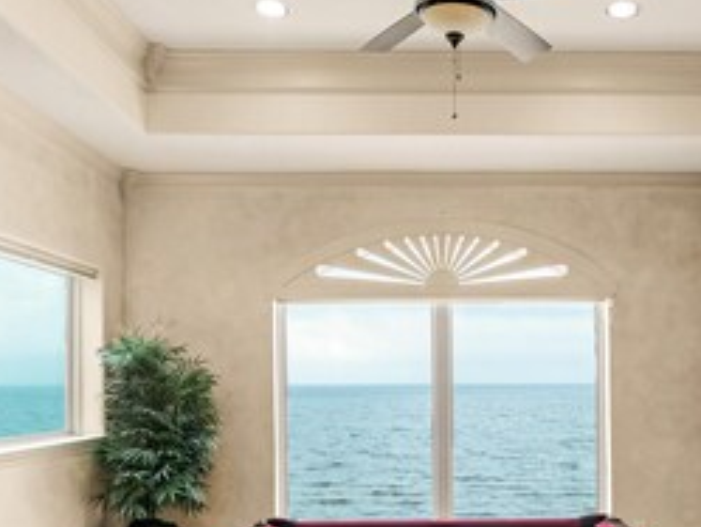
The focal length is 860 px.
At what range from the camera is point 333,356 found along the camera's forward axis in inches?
216

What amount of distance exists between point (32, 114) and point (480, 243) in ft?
7.85

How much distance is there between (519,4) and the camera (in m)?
3.82

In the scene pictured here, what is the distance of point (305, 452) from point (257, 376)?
2.32 feet

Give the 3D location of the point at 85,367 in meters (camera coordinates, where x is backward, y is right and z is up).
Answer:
(-4.91, -1.41, -0.60)

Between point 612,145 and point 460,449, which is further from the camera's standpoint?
point 460,449

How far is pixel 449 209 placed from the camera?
516 centimetres

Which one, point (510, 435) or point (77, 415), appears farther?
point (510, 435)

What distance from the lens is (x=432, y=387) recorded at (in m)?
5.19

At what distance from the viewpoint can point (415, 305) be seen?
205 inches

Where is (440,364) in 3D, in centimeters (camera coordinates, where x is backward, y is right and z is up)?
(-517, 56, -63)

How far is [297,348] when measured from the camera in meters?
5.40

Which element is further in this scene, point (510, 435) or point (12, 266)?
point (510, 435)

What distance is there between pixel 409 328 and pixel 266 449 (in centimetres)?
113

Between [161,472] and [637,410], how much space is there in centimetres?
270

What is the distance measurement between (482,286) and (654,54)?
1584 mm

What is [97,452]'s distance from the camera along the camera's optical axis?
4804 mm

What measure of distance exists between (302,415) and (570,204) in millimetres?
2096

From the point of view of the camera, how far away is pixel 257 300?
205 inches

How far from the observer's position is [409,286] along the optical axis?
203 inches

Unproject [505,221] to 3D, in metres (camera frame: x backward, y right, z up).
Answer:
(-5.11, 0.94, 0.24)
